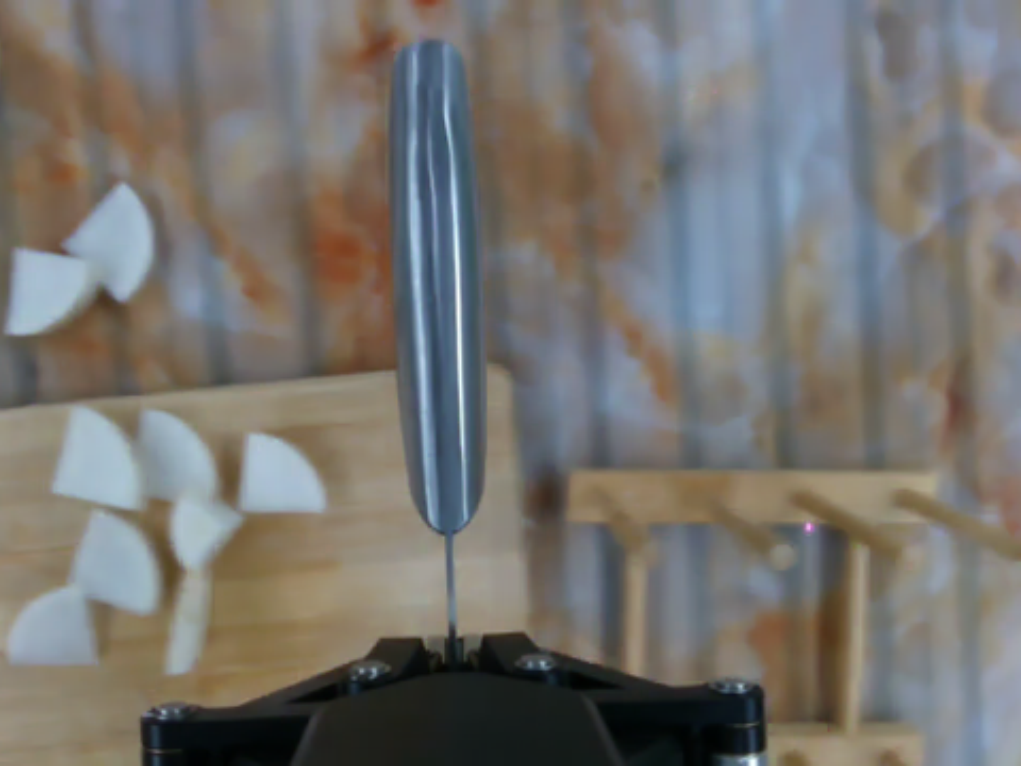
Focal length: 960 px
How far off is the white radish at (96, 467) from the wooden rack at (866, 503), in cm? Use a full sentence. Measured point to point, the wooden rack at (866, 503) and the white radish at (96, 467) are 32 cm apart.
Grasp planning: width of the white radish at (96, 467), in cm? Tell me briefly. The white radish at (96, 467) has a width of 3 cm.
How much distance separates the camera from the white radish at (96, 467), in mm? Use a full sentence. Looking through the camera, the white radish at (96, 467) is about 384 mm away.
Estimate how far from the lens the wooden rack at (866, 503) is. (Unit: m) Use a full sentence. Relative to the camera, the wooden rack at (866, 503) sits at a depth of 0.41 m.
